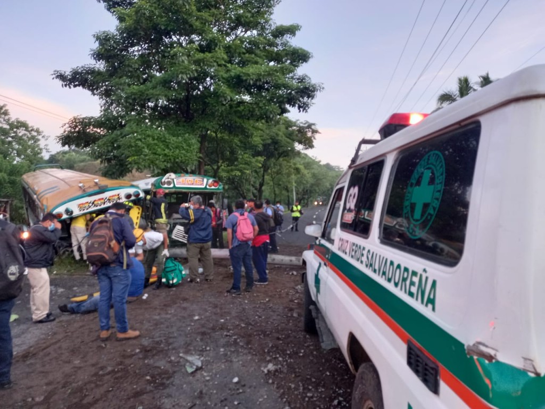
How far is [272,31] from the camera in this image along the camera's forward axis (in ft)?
48.5

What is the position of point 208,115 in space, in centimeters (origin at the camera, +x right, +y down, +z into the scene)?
(-223, -308, 1307)

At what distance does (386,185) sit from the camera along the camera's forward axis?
7.39 feet

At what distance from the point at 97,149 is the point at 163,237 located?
23.1 ft

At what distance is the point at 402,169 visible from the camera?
6.86ft

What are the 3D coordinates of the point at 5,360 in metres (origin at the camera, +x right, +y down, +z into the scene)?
(-2.57, 1.50, 3.62)

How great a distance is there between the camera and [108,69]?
1334cm

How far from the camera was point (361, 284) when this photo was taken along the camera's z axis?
2.29 metres

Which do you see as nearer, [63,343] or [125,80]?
[63,343]

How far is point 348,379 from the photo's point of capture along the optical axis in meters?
3.71

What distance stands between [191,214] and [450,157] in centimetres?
584

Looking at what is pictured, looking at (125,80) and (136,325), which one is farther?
(125,80)

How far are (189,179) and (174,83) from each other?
3.35 meters

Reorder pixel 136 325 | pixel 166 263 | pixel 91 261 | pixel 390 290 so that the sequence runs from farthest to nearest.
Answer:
pixel 166 263 → pixel 136 325 → pixel 91 261 → pixel 390 290

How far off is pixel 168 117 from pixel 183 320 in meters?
9.10

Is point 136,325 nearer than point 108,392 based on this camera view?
No

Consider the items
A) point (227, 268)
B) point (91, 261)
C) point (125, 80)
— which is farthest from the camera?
point (125, 80)

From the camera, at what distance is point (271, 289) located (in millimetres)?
7141

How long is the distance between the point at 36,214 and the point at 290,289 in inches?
331

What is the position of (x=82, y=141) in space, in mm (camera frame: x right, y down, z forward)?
(-7136, -2372, 14156)

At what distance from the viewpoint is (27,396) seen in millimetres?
3484

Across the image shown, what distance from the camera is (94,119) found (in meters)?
13.7

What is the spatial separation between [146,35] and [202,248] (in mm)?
8959
